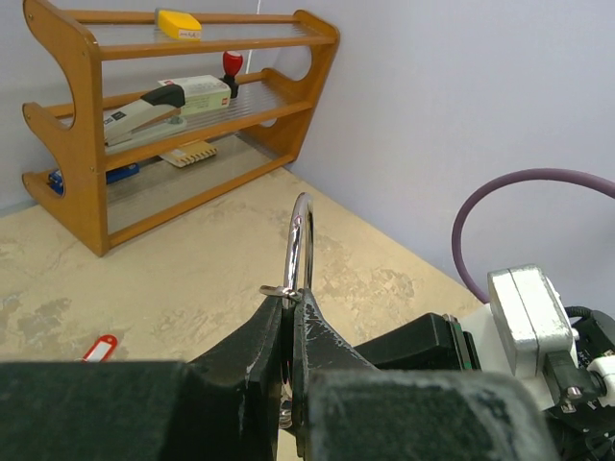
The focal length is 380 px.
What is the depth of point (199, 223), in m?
0.64
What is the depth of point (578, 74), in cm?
53.8
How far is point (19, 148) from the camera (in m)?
0.54
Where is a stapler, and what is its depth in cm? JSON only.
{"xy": [127, 133], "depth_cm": 48.0}
